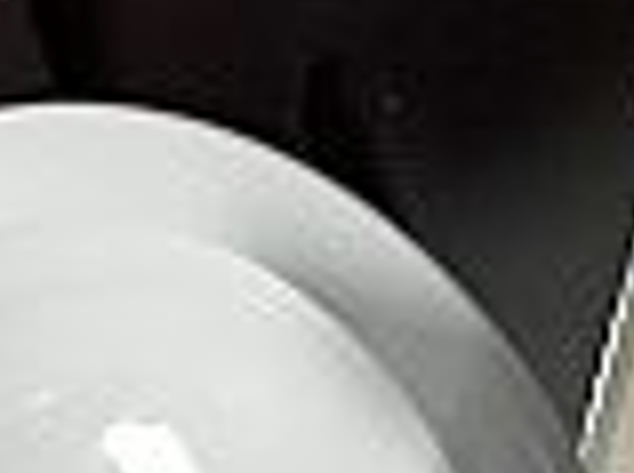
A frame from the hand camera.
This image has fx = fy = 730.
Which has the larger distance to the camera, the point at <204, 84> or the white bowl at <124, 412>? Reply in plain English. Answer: The farther one is the point at <204, 84>.
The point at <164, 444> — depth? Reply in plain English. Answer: It's roughly 16.0 cm from the lens.
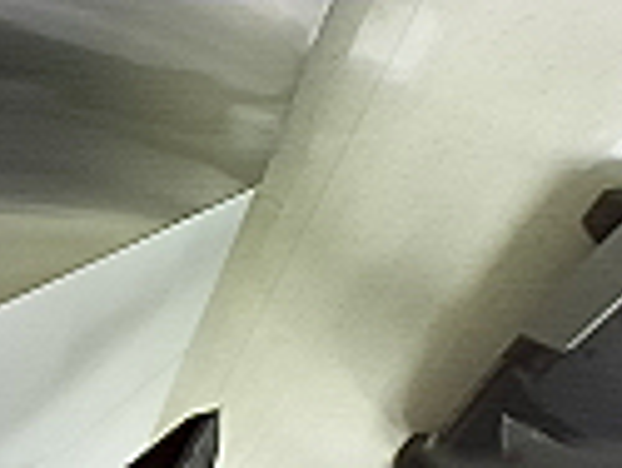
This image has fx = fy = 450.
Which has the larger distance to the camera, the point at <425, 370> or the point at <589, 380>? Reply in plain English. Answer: The farther one is the point at <425, 370>.
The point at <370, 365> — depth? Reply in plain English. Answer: It's roughly 96.1 cm from the lens.
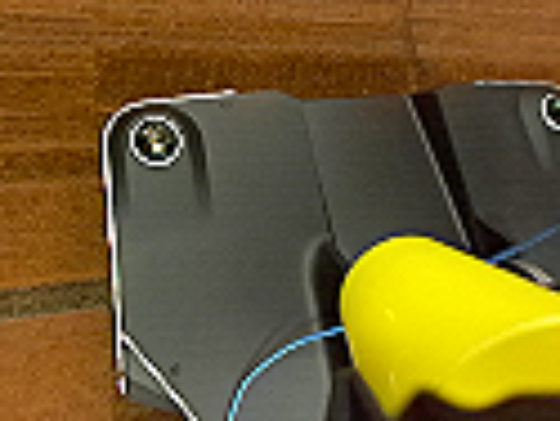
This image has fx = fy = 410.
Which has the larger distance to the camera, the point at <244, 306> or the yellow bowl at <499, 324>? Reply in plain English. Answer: The farther one is the point at <244, 306>.
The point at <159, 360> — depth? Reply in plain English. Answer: It's roughly 38.5 cm from the lens.
